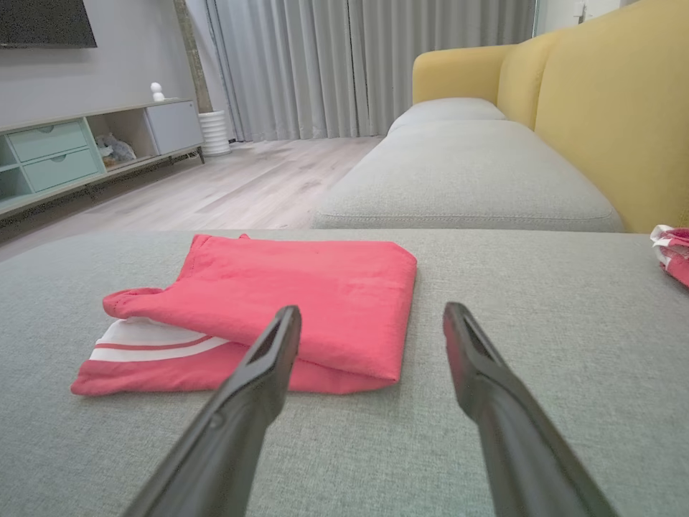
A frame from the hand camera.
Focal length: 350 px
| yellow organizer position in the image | not in this picture |
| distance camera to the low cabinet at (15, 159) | 1.7m |
